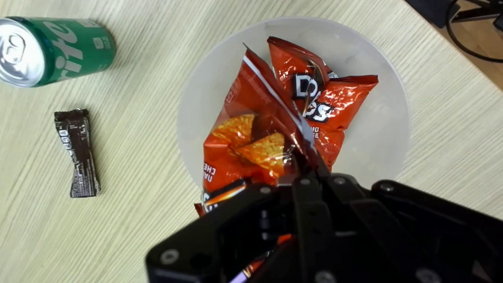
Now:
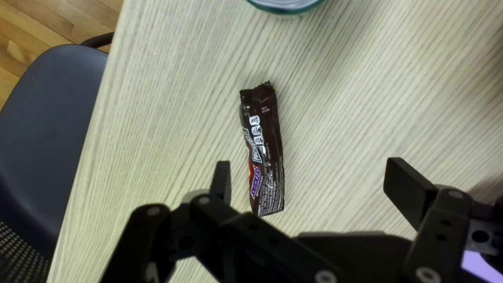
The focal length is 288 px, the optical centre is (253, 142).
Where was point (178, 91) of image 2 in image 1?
[26, 102]
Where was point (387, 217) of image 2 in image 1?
[170, 211]
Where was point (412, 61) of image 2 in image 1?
[174, 110]
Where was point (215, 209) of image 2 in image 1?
on the gripper
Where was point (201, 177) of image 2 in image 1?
[44, 165]
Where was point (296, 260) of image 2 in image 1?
on the gripper
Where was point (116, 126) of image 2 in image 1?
out of view
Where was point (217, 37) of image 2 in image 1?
hidden
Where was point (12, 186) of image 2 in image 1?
out of view
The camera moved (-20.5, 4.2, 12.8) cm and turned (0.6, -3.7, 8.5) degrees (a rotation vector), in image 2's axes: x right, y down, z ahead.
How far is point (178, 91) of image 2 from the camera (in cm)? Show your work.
Same point in image 1: (26, 102)
Lens distortion: small
Without the rotation = (26, 102) rotated by (-0.6, 3.7, -8.5) degrees = (52, 138)
Parallax in x = 52 - 178 = -126 px
Pixels from centre = 52 - 253 = -201 px
Depth = (focal length × move right - pixels from centre × move ahead) / parallax = (288 × (-20.5) - (-201) × 12.8) / (-126) = (-5904 - (-2572.8)) / (-126) = -3331.2 / (-126) = 26.4 cm
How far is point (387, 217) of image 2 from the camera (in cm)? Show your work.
Same point in image 1: (170, 211)
Lens distortion: small
Without the rotation = (170, 211) rotated by (-0.6, 3.7, -8.5) degrees = (201, 223)
Parallax in x = 201 - 387 = -186 px
Pixels from centre = 201 - 253 = -52 px
Depth = (focal length × move right - pixels from centre × move ahead) / parallax = (288 × (-20.5) - (-52) × 12.8) / (-186) = (-5904 - (-665.6)) / (-186) = -5238.4 / (-186) = 28.2 cm
